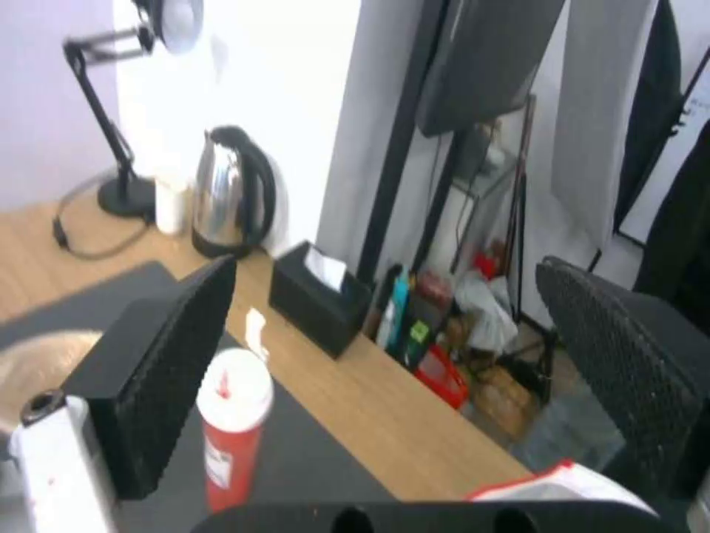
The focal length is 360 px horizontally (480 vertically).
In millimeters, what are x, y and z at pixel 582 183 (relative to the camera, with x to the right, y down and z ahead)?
(935, -246, 1480)

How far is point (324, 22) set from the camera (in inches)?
28.53

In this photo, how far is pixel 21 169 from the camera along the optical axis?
3.614ft

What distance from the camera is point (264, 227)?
872mm

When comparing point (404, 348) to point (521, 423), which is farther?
point (521, 423)

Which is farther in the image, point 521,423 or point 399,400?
point 521,423

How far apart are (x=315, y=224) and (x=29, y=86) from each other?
2.975 ft

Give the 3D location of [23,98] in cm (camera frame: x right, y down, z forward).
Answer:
(-96.0, -35.4, 103.0)

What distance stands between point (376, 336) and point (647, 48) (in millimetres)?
1085

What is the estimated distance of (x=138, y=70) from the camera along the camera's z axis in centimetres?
109.6

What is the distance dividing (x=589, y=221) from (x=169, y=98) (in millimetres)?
1568

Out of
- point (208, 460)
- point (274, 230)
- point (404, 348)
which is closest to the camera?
point (208, 460)

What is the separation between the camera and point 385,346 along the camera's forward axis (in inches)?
44.60

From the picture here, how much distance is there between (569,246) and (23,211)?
2990 millimetres

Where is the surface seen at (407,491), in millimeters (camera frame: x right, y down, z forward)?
(90, 299, 625)

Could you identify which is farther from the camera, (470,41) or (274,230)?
(274,230)

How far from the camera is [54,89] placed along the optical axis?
1.065 metres

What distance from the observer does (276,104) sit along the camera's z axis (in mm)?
845

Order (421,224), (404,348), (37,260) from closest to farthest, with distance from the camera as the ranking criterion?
1. (37,260)
2. (404,348)
3. (421,224)

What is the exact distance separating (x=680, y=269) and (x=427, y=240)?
790mm

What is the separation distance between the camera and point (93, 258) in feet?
2.534

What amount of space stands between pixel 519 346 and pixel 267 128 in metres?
2.201

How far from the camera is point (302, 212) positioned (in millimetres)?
887
